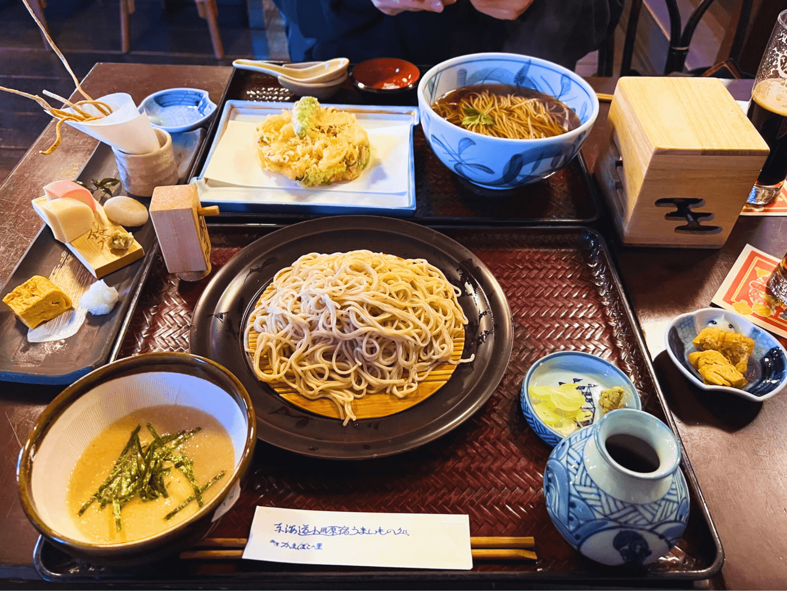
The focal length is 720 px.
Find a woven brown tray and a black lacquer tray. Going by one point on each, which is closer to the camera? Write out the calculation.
Woven brown tray: pixel (460, 458), depth ≈ 53.6 cm
Black lacquer tray: pixel (436, 176), depth ≈ 78.1 cm
Comparison: 53.6 < 78.1
Answer: woven brown tray
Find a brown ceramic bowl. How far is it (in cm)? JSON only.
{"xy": [106, 409], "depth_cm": 48.3}
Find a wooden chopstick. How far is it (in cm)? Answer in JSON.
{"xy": [476, 554], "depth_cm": 47.8}
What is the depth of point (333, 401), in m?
0.549
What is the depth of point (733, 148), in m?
0.628
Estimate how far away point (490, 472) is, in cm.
52.8
